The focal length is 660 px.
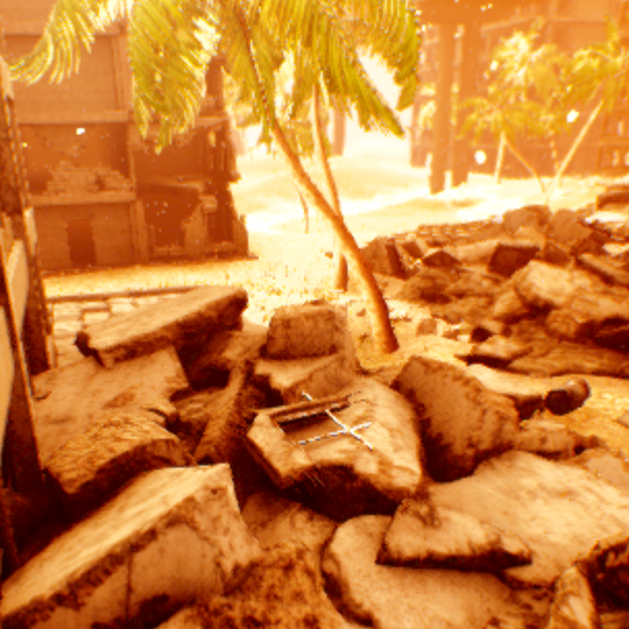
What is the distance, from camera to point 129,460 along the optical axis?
637 centimetres

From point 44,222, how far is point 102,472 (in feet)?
81.6

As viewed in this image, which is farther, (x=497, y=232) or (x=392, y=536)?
(x=497, y=232)

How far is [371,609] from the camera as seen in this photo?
218 inches

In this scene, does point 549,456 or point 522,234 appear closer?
point 549,456

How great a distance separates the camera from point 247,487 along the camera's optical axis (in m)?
7.48

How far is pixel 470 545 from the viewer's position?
656 centimetres

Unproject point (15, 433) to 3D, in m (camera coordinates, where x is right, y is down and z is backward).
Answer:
(-3.33, 1.35, -7.08)

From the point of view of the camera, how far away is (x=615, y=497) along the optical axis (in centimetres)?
885

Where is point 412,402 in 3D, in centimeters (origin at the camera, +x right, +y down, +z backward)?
(139, 132, -946)

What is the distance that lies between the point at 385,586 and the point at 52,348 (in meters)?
12.2

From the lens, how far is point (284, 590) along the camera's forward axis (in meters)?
4.88

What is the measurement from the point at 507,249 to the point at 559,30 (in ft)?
217

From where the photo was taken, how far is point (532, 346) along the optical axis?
16223 mm

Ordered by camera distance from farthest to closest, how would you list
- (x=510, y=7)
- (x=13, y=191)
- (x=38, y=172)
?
(x=510, y=7) > (x=38, y=172) > (x=13, y=191)

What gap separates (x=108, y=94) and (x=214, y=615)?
27457 millimetres

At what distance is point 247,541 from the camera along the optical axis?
489cm

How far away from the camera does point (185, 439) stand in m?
8.64

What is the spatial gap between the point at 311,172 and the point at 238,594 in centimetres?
7717

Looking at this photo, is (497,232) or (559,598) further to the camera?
(497,232)

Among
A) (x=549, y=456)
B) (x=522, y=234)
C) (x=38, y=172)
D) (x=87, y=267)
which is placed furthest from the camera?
(x=38, y=172)

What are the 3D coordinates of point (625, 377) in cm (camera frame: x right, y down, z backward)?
(679, 150, -1486)

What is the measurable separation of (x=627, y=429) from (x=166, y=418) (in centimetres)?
874
